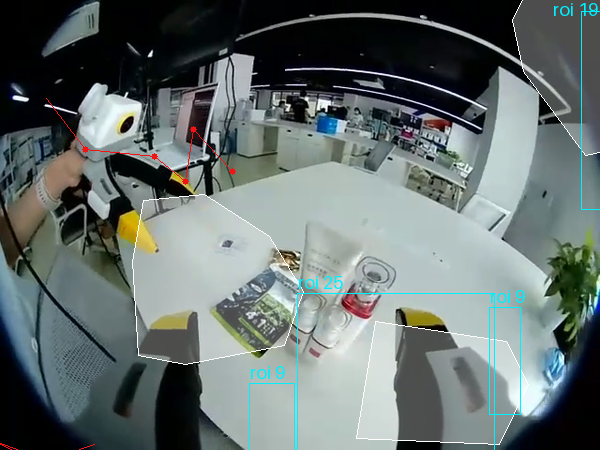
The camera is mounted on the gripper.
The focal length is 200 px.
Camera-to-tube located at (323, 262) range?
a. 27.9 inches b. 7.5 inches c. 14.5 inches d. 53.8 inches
b
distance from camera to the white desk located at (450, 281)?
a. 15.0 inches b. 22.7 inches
a
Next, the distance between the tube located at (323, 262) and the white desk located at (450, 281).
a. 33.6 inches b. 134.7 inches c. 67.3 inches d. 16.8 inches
d
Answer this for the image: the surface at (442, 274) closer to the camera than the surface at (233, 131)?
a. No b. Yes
b
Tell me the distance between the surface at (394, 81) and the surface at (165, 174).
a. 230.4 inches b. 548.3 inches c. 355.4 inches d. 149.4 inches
a
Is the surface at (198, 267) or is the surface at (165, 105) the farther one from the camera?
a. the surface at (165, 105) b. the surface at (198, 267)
a
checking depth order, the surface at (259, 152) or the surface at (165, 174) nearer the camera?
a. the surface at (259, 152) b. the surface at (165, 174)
b
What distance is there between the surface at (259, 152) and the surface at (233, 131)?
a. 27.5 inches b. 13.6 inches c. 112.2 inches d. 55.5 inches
a
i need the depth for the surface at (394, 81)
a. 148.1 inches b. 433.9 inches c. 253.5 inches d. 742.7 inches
a
